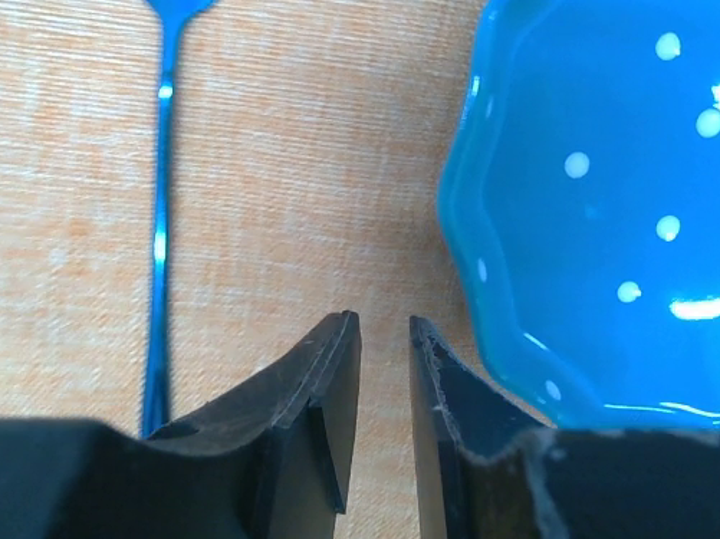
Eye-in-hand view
Along the tool's pointing axis, how far past the tip is the blue fork at x=163, y=170?
A. 4.2 cm
B. 6.1 cm
C. 2.9 cm

A.

Tell the distance of the fingers tips to the plate at x=651, y=155.
A. 9.7 cm
B. 18.7 cm

A.

left or right for the blue fork at x=163, y=170
A. right
B. left

B.

